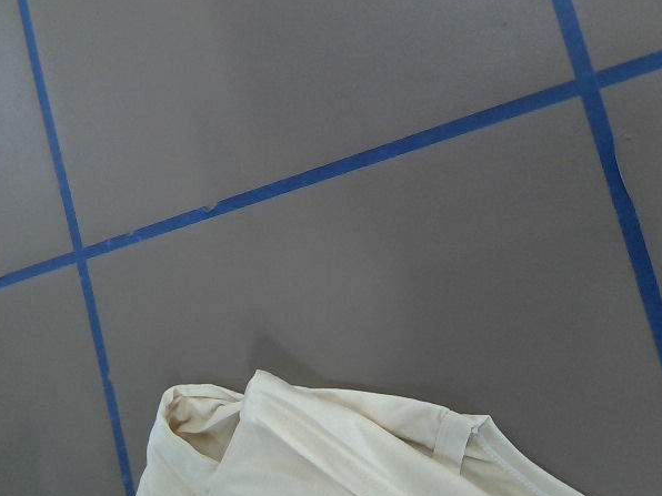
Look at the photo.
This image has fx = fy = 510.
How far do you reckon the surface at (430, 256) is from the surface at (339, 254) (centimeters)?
6.1
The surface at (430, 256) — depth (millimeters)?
331
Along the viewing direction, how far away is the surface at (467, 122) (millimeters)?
322
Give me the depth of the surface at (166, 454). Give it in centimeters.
37.9
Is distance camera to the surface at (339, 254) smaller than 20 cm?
No.
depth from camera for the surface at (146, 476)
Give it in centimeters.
38.6
